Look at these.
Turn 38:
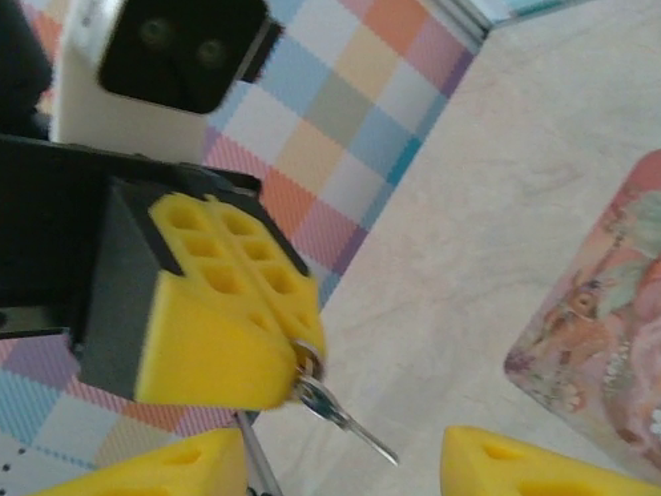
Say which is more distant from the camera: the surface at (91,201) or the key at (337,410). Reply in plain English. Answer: Seen from the camera, of the surface at (91,201) and the key at (337,410) the further one is the surface at (91,201).
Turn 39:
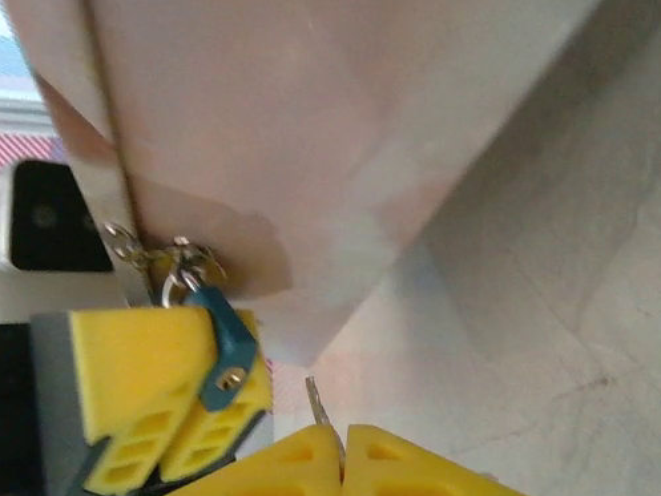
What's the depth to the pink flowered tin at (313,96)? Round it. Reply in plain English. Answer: The camera depth at the pink flowered tin at (313,96) is 9 centimeters.
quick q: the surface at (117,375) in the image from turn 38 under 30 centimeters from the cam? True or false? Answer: True.
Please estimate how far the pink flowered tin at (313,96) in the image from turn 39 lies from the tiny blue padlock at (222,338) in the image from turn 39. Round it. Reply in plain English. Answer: The distance separating the pink flowered tin at (313,96) in the image from turn 39 and the tiny blue padlock at (222,338) in the image from turn 39 is roughly 7 centimeters.
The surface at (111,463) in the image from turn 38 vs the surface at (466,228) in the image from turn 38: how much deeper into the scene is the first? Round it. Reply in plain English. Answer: From the viewpoint, the surface at (111,463) in the image from turn 38 is farther than the surface at (466,228) in the image from turn 38 by approximately 18 centimeters.
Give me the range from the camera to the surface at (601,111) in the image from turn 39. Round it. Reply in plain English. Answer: The estimated depth of the surface at (601,111) in the image from turn 39 from the camera is 14 centimeters.
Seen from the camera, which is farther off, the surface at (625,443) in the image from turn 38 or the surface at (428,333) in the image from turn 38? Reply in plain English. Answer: Out of the surface at (625,443) in the image from turn 38 and the surface at (428,333) in the image from turn 38, the one further from the camera is the surface at (428,333) in the image from turn 38.
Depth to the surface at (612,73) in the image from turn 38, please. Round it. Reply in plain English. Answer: Seen from the camera, the surface at (612,73) in the image from turn 38 lies at a depth of 53 centimeters.
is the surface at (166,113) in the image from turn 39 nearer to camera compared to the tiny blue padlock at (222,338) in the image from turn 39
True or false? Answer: True.
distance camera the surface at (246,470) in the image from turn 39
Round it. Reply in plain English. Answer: The surface at (246,470) in the image from turn 39 has a depth from the camera of 7 centimeters.
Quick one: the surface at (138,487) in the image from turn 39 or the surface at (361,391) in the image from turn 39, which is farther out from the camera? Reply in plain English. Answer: Comparing the surface at (361,391) in the image from turn 39 with the surface at (138,487) in the image from turn 39, the object at greater depth is the surface at (361,391) in the image from turn 39.
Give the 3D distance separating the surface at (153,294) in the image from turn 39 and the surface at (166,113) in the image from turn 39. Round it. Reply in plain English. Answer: Measured in 3D, the distance from the surface at (153,294) in the image from turn 39 to the surface at (166,113) in the image from turn 39 is 8 centimeters.
